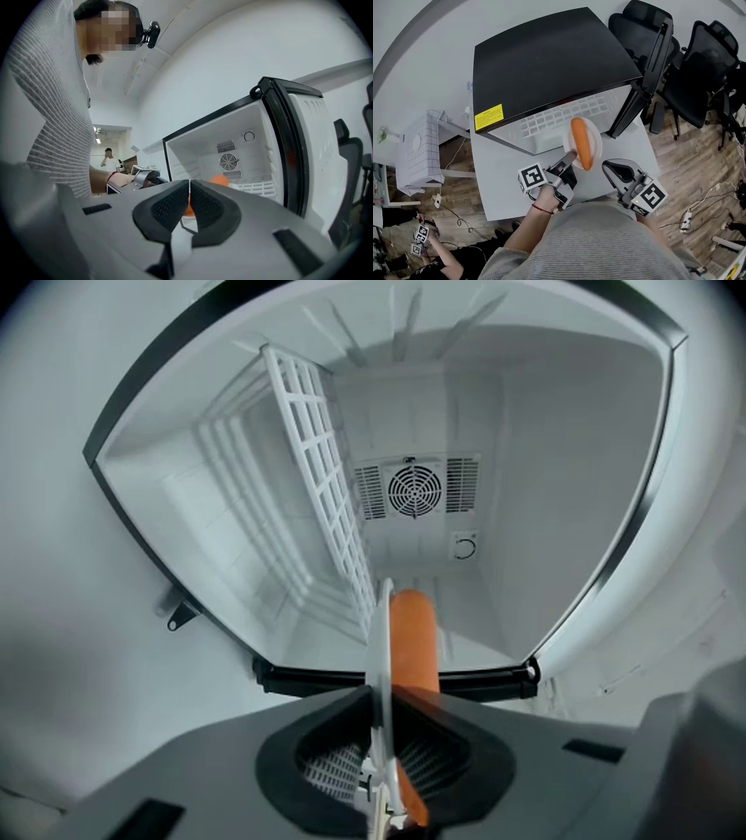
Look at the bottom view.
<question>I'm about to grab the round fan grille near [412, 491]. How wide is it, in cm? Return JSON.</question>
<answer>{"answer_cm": 8.8}</answer>
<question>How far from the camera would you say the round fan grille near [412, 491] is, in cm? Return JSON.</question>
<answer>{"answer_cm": 31.0}</answer>
